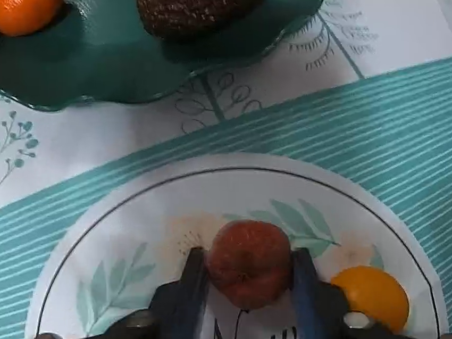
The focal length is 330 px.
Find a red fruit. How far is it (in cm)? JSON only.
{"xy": [250, 263], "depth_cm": 10.8}
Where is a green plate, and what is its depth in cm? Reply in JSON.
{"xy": [96, 51], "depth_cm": 14.8}
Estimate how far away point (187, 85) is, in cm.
15.2
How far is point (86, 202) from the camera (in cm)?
13.2
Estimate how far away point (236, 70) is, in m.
0.157
